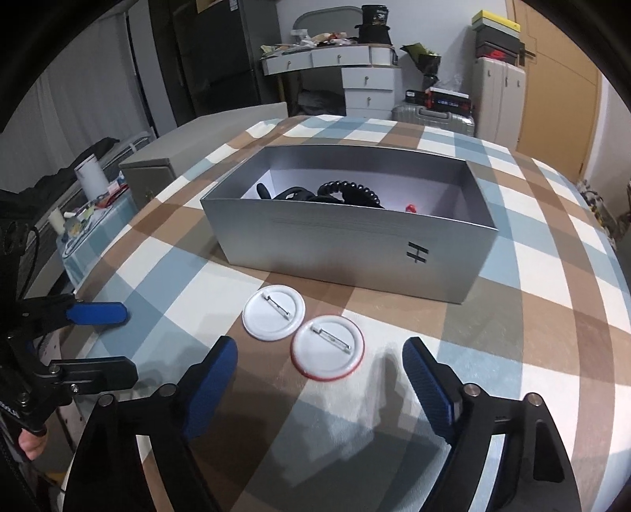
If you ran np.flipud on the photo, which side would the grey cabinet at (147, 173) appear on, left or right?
left
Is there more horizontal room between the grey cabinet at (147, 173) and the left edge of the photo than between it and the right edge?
no
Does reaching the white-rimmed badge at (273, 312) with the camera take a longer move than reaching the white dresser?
no
